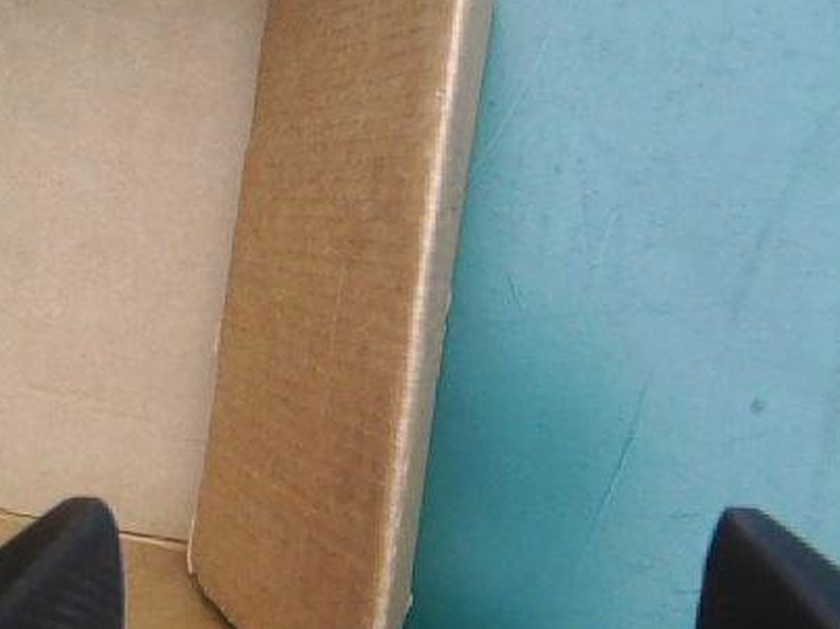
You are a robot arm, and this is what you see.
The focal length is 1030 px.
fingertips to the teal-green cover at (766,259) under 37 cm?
yes
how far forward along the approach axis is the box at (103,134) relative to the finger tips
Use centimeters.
~21.0 cm
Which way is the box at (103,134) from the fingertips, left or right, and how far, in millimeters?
left 93 mm
